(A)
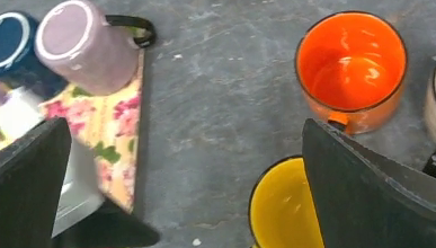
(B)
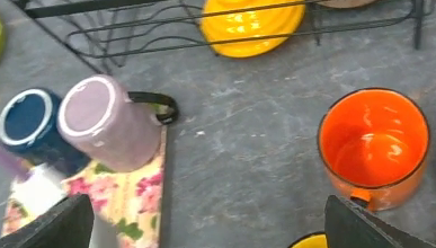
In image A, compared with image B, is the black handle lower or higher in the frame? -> higher
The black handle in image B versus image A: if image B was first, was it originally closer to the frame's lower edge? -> yes
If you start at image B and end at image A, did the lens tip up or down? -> down
